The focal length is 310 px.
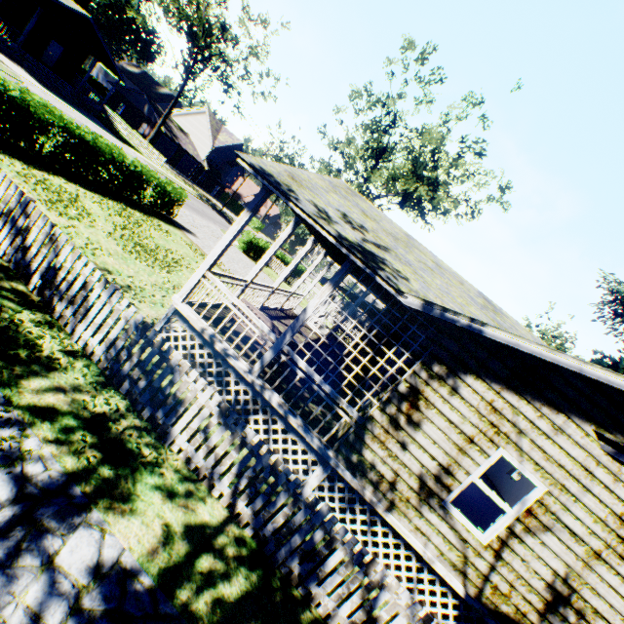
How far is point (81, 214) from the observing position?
10188 millimetres

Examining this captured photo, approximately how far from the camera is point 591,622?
5.56 meters

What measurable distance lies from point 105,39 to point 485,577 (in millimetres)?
98966

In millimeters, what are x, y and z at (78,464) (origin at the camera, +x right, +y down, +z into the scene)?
(-2972, 1942, 3971)

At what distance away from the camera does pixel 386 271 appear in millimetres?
6152

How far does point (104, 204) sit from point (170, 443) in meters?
11.5

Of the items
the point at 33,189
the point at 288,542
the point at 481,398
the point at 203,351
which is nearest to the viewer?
the point at 288,542

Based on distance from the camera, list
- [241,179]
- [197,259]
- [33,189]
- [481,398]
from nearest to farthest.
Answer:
[481,398], [33,189], [197,259], [241,179]

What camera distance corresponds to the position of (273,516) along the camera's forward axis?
5586 millimetres

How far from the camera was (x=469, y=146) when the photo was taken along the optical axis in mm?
21984

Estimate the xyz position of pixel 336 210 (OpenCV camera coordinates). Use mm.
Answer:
(609, -2495, 7641)

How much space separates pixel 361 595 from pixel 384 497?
2011mm

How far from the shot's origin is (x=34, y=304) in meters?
5.62

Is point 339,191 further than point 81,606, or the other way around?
point 339,191

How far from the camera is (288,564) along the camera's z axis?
4.70 metres

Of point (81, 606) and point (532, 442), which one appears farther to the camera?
point (532, 442)

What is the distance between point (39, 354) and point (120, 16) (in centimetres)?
8089

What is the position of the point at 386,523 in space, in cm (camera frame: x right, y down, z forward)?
(195, 552, 816)

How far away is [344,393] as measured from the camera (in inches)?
444

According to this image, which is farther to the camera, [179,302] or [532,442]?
[179,302]

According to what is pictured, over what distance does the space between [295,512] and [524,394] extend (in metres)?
4.88

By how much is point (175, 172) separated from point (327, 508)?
170 feet

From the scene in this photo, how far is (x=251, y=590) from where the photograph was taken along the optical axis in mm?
4234
